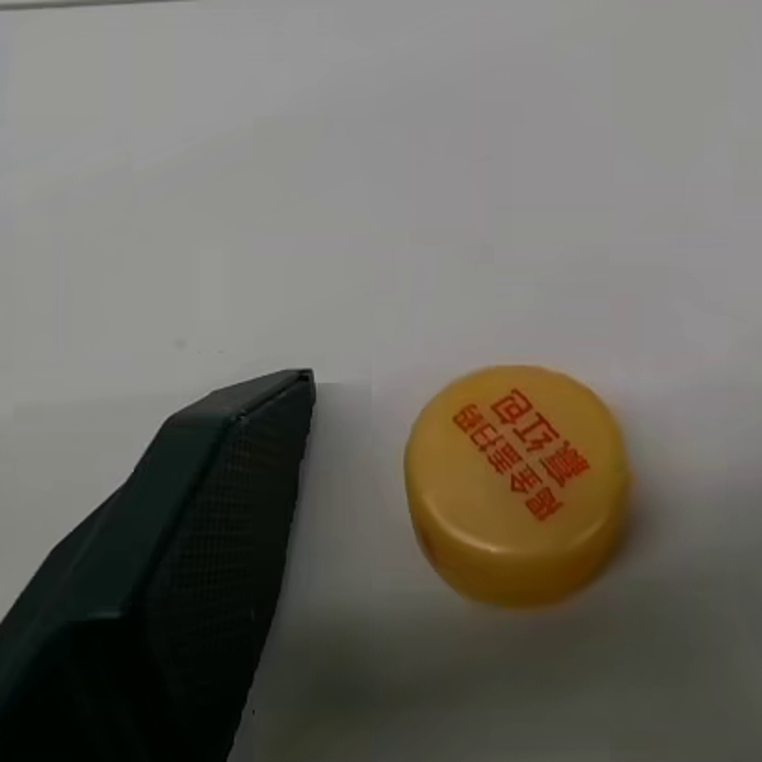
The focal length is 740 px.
In this image, is the yellow cap narrower than 1.2 centimetres? Answer yes or no. No.
Find the depth of the yellow cap. (Unit: cm) No need to be exact. Don't use digits. Eight centimetres.
